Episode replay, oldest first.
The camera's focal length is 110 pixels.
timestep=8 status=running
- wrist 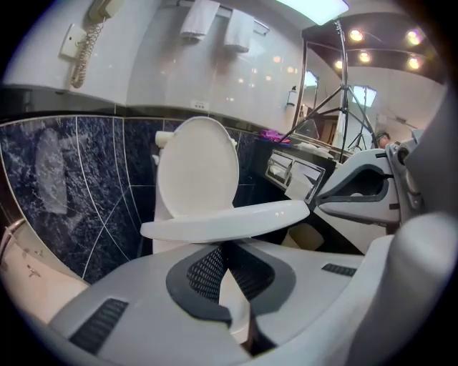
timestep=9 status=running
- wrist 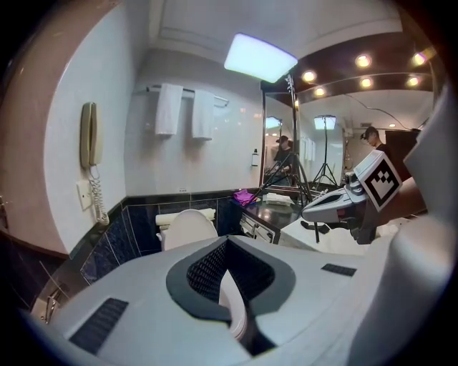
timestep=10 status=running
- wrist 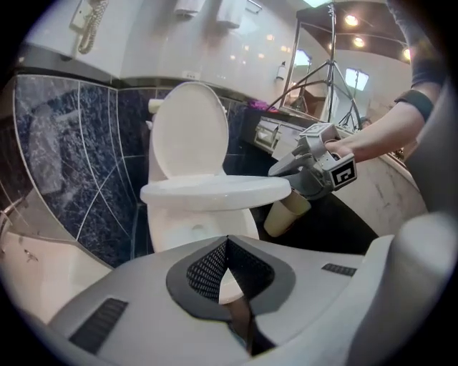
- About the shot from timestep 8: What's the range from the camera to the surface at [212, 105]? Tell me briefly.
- The depth is 20.9 inches.
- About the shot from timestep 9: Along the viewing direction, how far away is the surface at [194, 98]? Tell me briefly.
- Somewhere near 24.1 inches.
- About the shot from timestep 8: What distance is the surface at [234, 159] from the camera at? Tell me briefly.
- Looks like 19.3 inches.
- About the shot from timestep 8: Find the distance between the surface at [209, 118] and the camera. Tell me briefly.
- Looks like 15.9 inches.
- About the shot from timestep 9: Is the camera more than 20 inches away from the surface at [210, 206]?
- yes
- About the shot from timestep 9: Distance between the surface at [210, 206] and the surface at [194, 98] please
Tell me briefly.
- Just about 32.4 inches.
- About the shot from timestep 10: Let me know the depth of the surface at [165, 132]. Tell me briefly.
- The surface at [165, 132] sits about 15.7 inches away.
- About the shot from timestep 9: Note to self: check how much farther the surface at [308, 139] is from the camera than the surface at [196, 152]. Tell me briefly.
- 22.8 inches behind.
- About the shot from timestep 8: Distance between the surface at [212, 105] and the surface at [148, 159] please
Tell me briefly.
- About 18.6 inches apart.
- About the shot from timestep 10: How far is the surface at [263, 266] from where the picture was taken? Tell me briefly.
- Depth: 2.4 inches.
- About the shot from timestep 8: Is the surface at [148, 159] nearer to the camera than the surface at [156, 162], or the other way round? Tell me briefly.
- Pretty sure it's the surface at [156, 162].
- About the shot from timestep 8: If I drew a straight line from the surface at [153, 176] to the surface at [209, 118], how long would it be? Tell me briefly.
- About 18.9 inches.
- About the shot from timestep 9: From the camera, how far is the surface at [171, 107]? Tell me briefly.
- Approximately 21.5 inches.
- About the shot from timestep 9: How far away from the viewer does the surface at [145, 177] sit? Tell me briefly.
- Somewhere near 24.6 inches.
